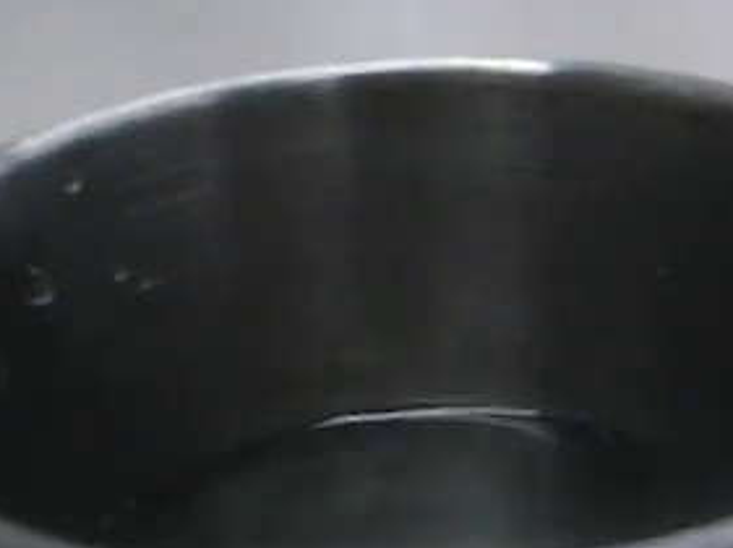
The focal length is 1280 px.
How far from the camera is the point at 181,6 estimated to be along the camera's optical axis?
0.354 meters

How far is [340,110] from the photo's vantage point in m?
0.140

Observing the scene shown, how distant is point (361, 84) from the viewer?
14.0 cm

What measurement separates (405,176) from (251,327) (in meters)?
0.024

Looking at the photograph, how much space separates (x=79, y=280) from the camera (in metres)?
0.133

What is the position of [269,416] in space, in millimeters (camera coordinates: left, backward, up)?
(11, -150, -16)

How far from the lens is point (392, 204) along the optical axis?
143 mm

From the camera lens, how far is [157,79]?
35.8 centimetres

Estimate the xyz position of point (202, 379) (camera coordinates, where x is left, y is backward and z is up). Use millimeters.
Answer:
(18, -145, -12)

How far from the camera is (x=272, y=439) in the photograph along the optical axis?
0.494 feet

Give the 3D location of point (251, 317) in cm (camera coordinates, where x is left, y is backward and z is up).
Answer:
(1.3, -14.5, -0.5)

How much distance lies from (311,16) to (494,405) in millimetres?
249

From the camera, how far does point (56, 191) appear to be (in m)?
0.130

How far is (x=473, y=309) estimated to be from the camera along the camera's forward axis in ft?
0.481

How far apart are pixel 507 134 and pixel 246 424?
45 millimetres
